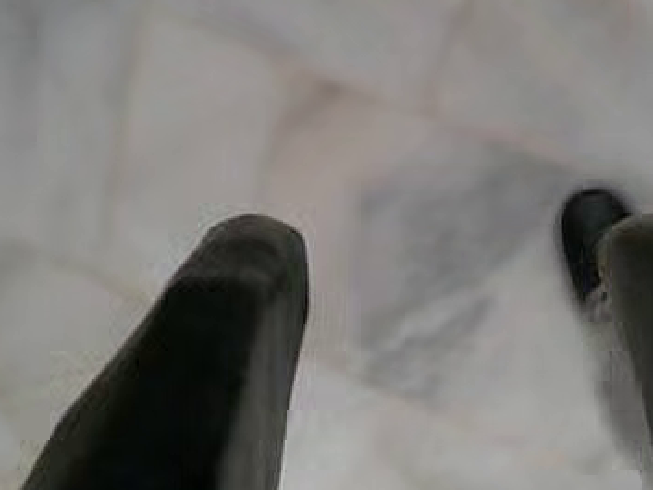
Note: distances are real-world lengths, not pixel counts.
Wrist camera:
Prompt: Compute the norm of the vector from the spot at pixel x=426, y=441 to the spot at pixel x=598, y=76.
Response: 35.1 cm

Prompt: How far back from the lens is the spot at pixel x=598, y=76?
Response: 58.5 cm

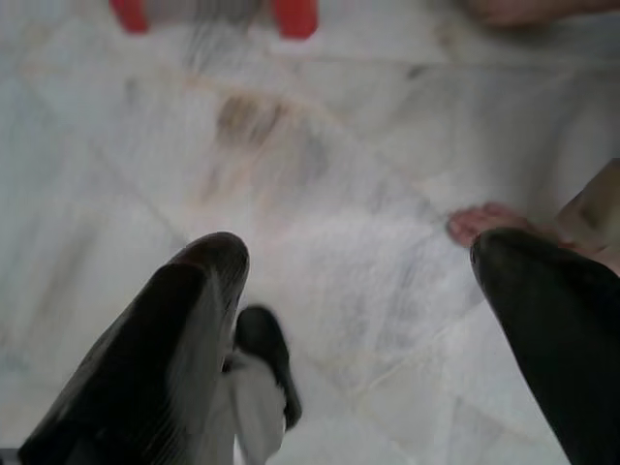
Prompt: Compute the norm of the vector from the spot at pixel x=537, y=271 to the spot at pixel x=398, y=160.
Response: 58.8 cm

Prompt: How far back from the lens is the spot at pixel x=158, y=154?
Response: 65.9 cm

